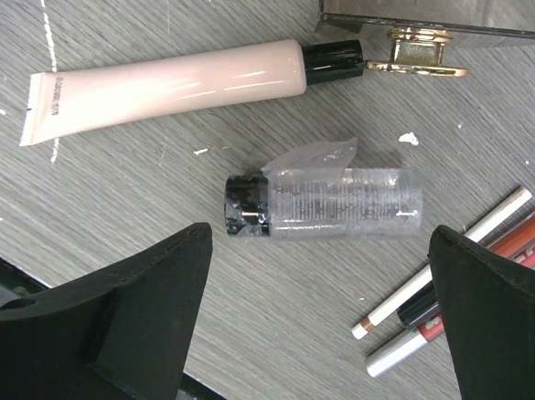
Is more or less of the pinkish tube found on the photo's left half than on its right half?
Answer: more
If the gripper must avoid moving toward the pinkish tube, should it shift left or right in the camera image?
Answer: right
